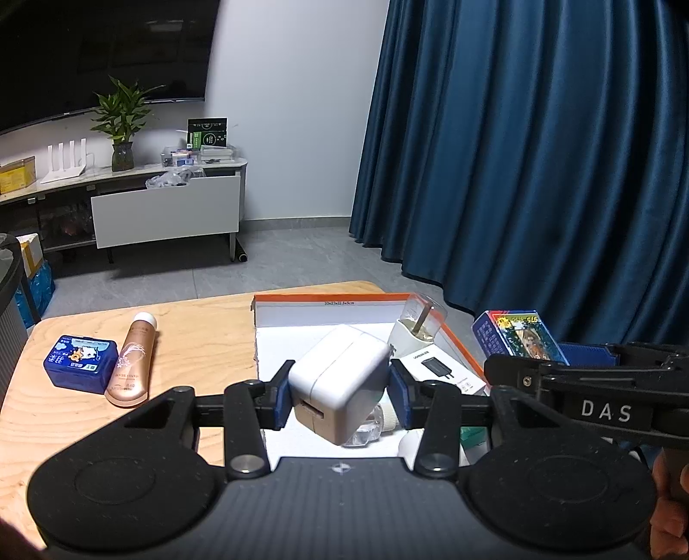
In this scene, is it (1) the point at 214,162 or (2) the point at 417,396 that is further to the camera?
(1) the point at 214,162

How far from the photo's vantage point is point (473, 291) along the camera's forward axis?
1.266 metres

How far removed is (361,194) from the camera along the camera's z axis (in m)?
1.749

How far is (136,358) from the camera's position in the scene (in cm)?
28.7

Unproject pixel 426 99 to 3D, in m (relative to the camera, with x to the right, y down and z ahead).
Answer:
(0.385, -0.917, 1.271)

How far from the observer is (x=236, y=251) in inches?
57.73

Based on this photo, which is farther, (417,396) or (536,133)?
(536,133)

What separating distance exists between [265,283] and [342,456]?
1.110m

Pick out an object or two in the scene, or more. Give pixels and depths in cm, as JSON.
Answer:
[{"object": "small charger package", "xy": [444, 371], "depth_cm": 29.7}, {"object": "white charger block", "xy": [338, 384], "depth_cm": 11.5}, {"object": "wooden table", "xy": [203, 336], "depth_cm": 37.7}, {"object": "blue tin", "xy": [81, 362], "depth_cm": 25.0}, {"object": "tiger box", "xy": [517, 338], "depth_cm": 17.0}, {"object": "TV stand", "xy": [166, 211], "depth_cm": 105.9}]

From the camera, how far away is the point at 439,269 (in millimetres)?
1459

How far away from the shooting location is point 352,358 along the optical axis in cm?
12.4

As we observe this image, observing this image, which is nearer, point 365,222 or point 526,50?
point 526,50

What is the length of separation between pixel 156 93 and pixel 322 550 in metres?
1.662

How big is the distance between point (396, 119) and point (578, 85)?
95.8cm

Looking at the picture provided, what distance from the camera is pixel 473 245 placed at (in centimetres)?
120.6

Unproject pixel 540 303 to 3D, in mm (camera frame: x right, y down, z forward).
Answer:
(709, 28, 1010)

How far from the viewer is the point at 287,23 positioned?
118.8 centimetres

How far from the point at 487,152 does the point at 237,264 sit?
3.837 ft
